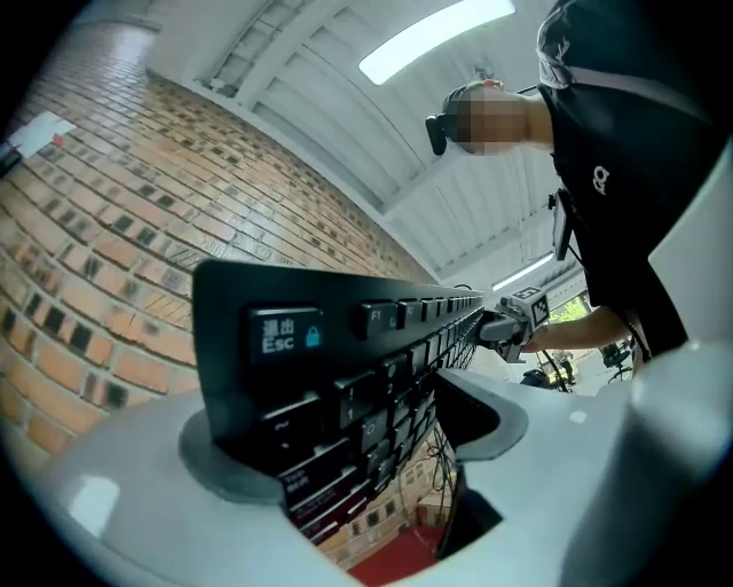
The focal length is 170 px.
Q: How far does the surface at <450, 201> sit from the surface at <495, 166>, in meters? Leave out the unit.
A: 0.65
Q: Give me the direct distance from the surface at <302, 198> to the surface at <440, 189>. Give it in meters. Leave out the unit.
A: 1.55
Q: the depth at the surface at <440, 189>, in meters? Leave out the unit.
A: 1.61
Q: Check whether the distance from the camera to the surface at <341, 143> exceeds 2 m.
A: no
Q: Is the surface at <302, 198> in excess of 1 m from the lens?
A: no
Q: Checking: how far is the surface at <495, 166> from my camera right now, in meters? Leave out the unit.
A: 1.38
Q: distance the surface at <499, 327> and the surface at <420, 269>
Give it in meters. Leave out the unit.
A: 1.52
Q: Which of these two is further from the camera: the surface at <450, 201>, the surface at <499, 327>?
A: surface at <450, 201>
